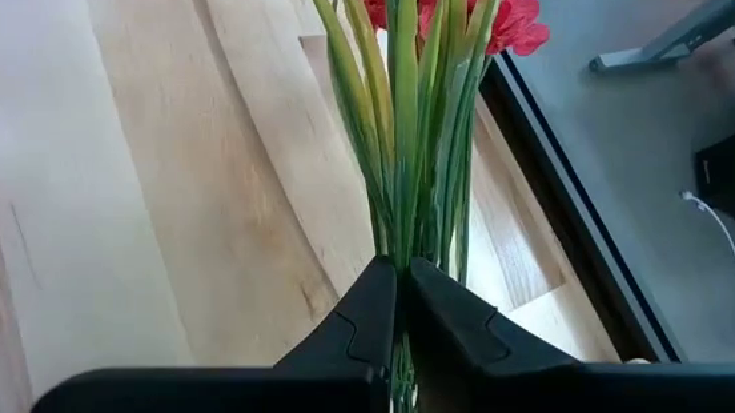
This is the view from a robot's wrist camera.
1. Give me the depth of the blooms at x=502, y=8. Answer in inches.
Roughly 4.8 inches.
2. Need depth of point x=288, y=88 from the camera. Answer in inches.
Point x=288, y=88 sits about 8.0 inches away.
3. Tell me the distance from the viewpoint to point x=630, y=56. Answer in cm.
189.2 centimetres.
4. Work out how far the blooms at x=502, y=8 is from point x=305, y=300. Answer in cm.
roughly 12.0 centimetres
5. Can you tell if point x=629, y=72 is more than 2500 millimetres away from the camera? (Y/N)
N
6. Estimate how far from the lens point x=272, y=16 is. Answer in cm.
The camera is 21.5 centimetres from point x=272, y=16.
